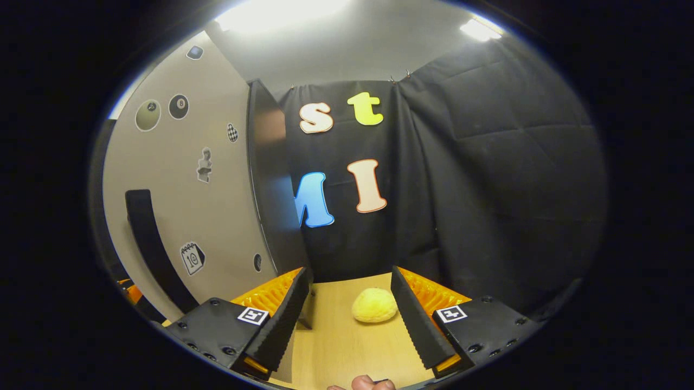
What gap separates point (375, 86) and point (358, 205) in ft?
3.00

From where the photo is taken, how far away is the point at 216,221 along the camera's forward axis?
0.21m

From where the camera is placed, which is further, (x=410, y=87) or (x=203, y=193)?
(x=410, y=87)

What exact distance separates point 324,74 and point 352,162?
2.521ft

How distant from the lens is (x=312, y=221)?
85.9cm

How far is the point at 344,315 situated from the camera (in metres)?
0.54

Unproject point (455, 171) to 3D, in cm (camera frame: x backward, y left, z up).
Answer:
(-70.4, -51.3, 14.9)

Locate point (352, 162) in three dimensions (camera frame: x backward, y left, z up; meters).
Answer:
(-0.913, -0.026, 0.229)

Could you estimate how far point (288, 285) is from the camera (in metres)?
0.11

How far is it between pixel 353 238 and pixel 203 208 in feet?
2.63

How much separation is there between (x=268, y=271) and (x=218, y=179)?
0.25m

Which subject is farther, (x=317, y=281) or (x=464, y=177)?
(x=317, y=281)

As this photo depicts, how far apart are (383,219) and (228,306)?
922 mm

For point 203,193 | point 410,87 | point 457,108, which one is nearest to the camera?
point 203,193

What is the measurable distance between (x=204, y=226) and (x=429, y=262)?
1061 mm

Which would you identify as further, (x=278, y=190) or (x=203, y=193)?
(x=278, y=190)

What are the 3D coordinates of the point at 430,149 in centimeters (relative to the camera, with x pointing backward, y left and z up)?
(-80.5, -43.8, 29.8)

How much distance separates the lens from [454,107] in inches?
23.49

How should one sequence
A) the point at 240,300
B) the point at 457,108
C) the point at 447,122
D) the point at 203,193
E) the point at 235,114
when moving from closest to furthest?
the point at 240,300 → the point at 203,193 → the point at 235,114 → the point at 457,108 → the point at 447,122

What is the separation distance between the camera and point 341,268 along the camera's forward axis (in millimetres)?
914

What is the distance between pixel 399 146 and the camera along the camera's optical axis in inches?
36.28

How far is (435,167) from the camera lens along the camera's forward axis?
79.1 centimetres

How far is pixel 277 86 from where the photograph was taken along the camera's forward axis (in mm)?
824
